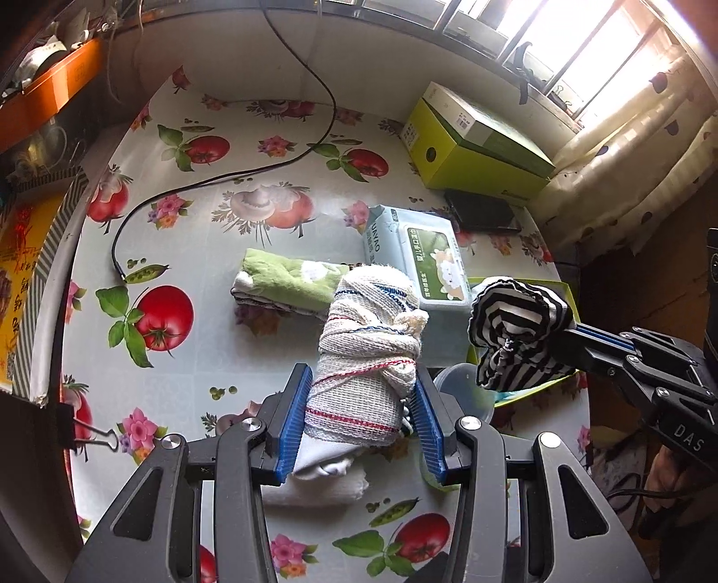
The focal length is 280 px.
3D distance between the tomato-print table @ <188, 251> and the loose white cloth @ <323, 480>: 26 centimeters
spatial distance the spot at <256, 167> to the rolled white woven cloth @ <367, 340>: 33 centimeters
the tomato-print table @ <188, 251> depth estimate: 26 centimeters
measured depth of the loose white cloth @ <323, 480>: 19 centimeters
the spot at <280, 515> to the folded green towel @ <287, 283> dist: 22 centimeters
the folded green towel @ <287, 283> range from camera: 23 centimeters
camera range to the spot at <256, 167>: 32 centimeters
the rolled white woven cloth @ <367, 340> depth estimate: 10 centimeters
